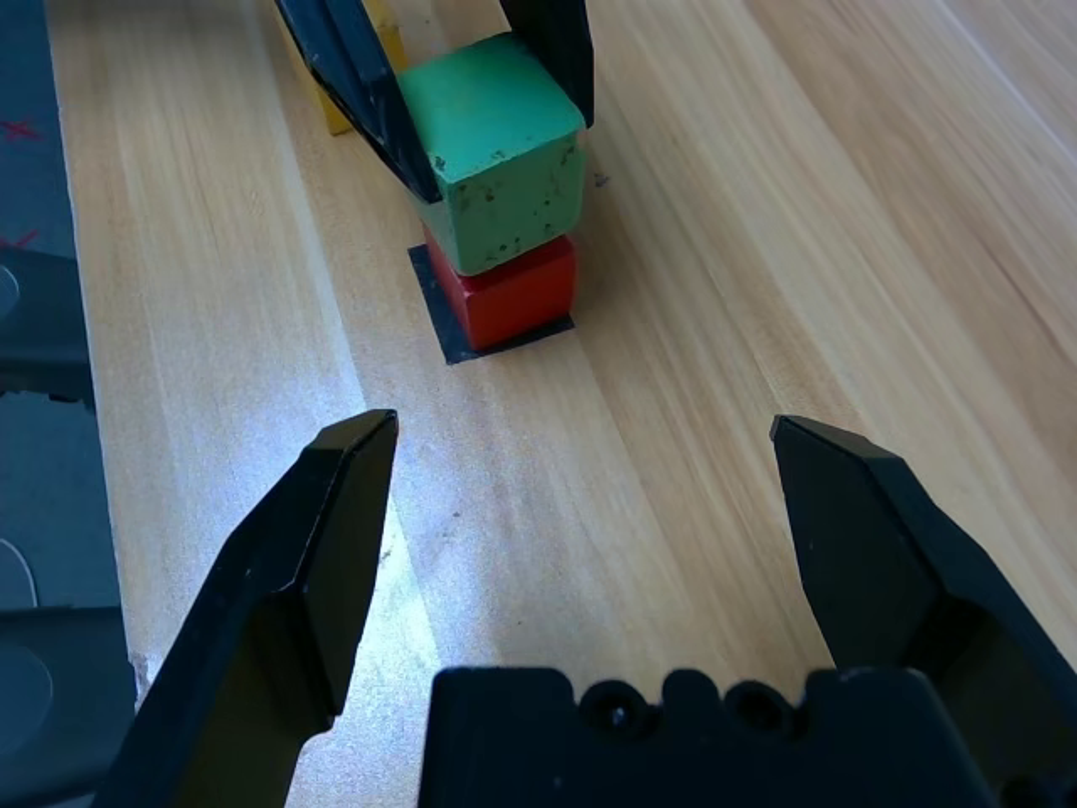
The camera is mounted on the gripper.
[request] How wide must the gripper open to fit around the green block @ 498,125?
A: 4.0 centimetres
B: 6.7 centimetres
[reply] A
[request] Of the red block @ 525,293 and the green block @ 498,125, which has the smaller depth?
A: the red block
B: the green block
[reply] B
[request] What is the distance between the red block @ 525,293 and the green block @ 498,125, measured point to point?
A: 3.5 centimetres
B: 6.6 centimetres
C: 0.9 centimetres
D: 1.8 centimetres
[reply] B
